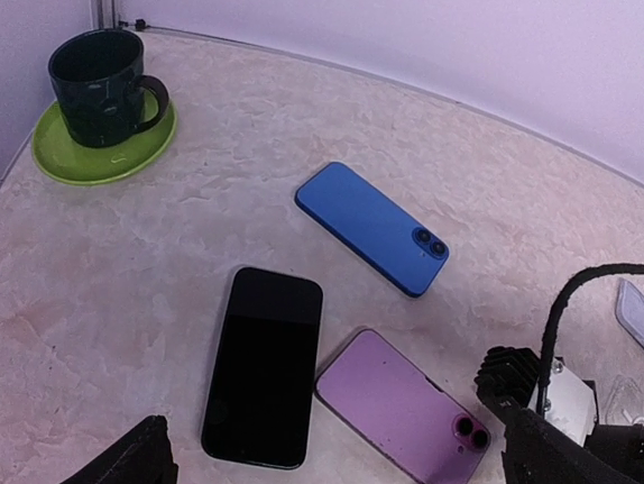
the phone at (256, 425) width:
71mm
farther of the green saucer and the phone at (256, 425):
The green saucer
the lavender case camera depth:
289mm
